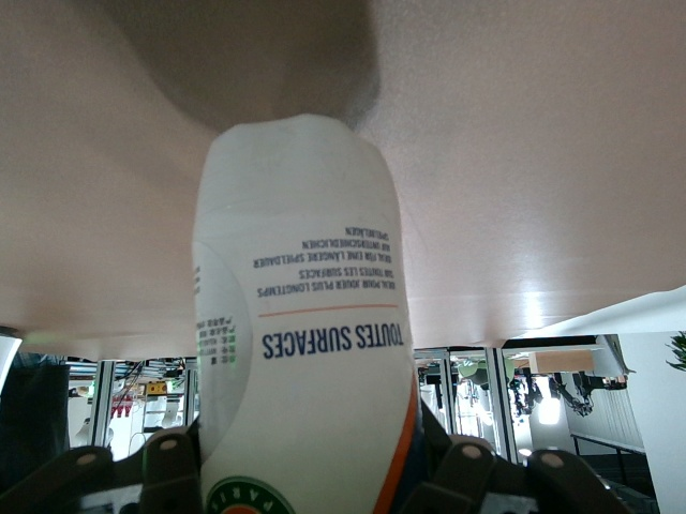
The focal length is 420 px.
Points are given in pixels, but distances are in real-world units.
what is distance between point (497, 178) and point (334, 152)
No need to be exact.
5 inches
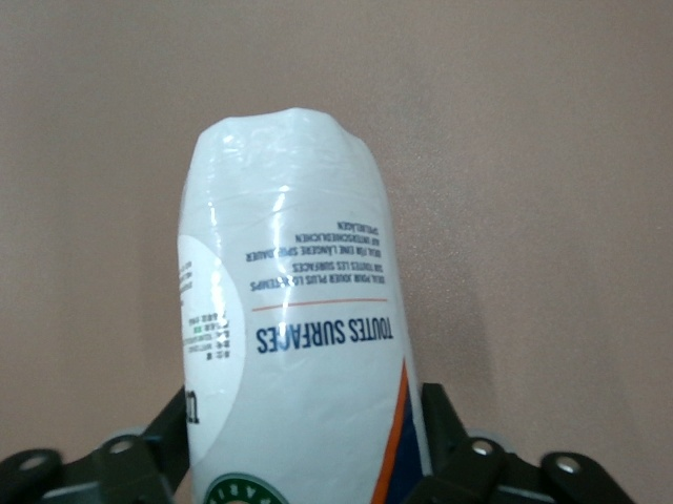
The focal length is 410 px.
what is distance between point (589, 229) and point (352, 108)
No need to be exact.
5 inches
